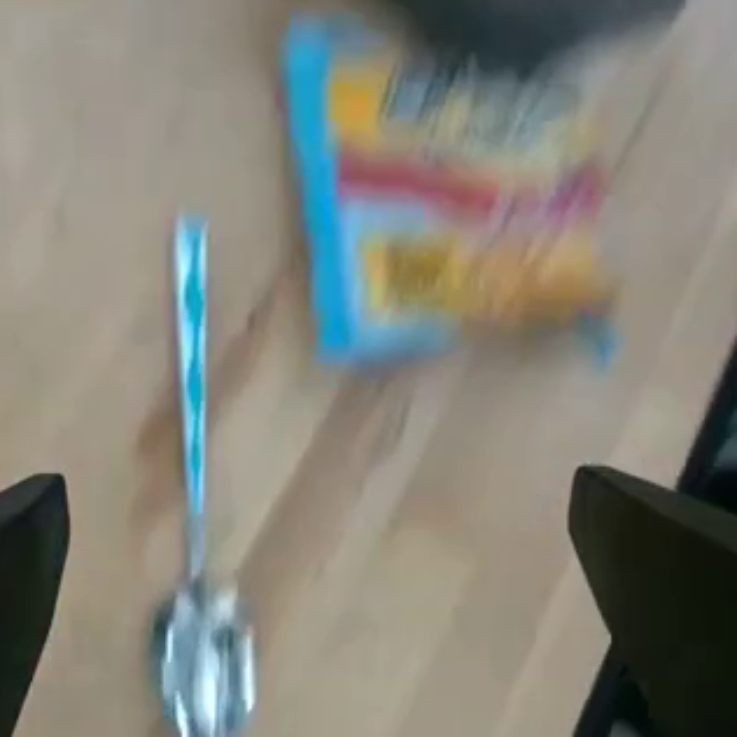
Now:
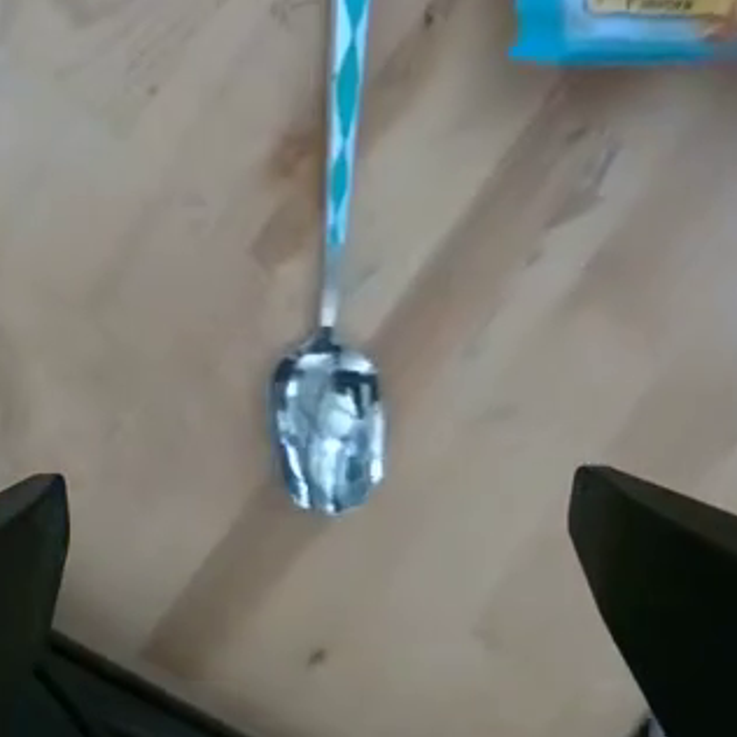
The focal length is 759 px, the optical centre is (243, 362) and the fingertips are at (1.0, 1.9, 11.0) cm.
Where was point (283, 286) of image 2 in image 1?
[154, 547]
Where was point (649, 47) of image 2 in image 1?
[418, 333]
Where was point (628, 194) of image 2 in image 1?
[423, 437]
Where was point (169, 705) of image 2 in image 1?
out of view
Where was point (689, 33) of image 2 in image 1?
[447, 319]
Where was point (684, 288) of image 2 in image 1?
[480, 501]
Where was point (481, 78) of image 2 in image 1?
[292, 372]
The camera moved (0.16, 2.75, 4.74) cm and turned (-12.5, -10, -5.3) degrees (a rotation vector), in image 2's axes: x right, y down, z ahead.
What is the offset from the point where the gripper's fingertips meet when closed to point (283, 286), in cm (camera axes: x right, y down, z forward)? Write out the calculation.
Match in image 1: (154, 547)
Lens distortion: small
Without the rotation = (154, 547) rotated by (12.5, 10, 5.3) degrees = (279, 374)
Parallax in y = 374 - 286 = 88 px
Pixels from centre = 374 - 362 = 12 px
Depth = (focal length * move down - pixels from centre * move ahead) / parallax = (759 * 2.75 - 12 * 4.74) / 88 = (2087.25 - 56.88) / 88 = 2030.37 / 88 = 23.1 cm
Right of the camera = (x - centre x) * depth / focal length = (283 - 243) * 23.1 / 759 = 1.2 cm
Down from the camera = (y - centre y) * depth / focal length = (286 - 362) * 23.1 / 759 = -2.3 cm
Offset = (right, down, depth) - fingertips = (1.2, -2.3, 23.1) - (1.0, 1.9, 11.0) = (0.2, -4.2, 12.1) cm
If I closed now, would that point be between the fingertips? no
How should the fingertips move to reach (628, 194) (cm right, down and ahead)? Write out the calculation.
Match in image 1: (423, 437)
Lens distortion: small
Without the rotation = (423, 437) rotated by (12.5, 10, 5.3) degrees = (570, 294)
Parallax in y = 294 - 194 = 100 px
Pixels from centre = 294 - 362 = -68 px
Depth = (focal length * move down - pixels from centre * move ahead) / parallax = (759 * 2.75 - (-68) * 4.74) / 100 = (2087.25 - (-322.32)) / 100 = 2409.57 / 100 = 24.1 cm
Right of the camera = (x - centre x) * depth / focal length = (628 - 243) * 24.1 / 759 = 12.2 cm
Down from the camera = (y - centre y) * depth / focal length = (194 - 362) * 24.1 / 759 = -5.3 cm
Offset = (right, down, depth) - fingertips = (12.2, -5.3, 24.1) - (1.0, 1.9, 11.0) = (11.2, -7.2, 13.1) cm
If I closed now, would that point be between the fingertips? no
